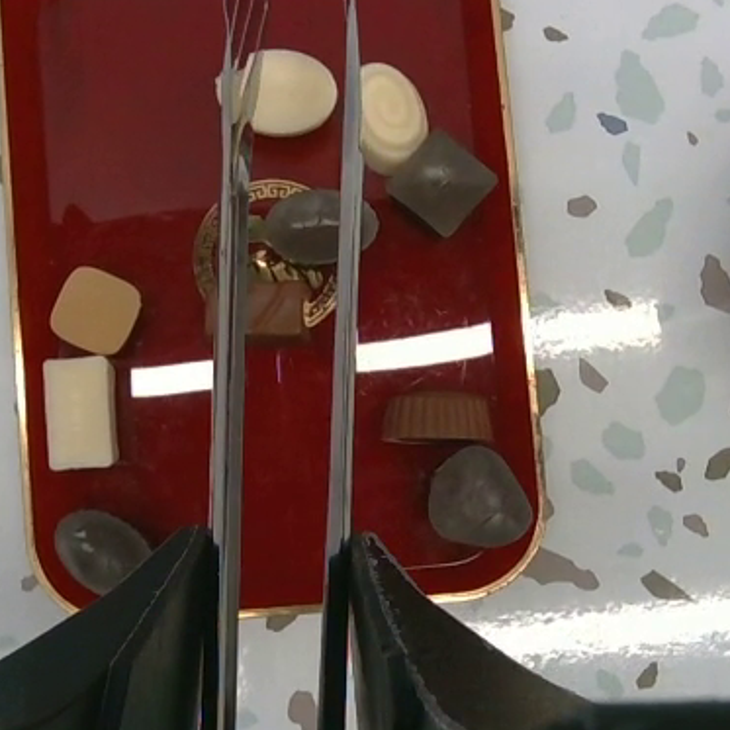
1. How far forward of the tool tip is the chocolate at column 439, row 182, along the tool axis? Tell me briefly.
Roughly 14.0 cm.
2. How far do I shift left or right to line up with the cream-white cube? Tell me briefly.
About 6.9 cm left.
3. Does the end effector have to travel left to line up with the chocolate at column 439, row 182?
no
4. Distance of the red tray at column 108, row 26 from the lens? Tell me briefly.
Approximately 27.0 cm.
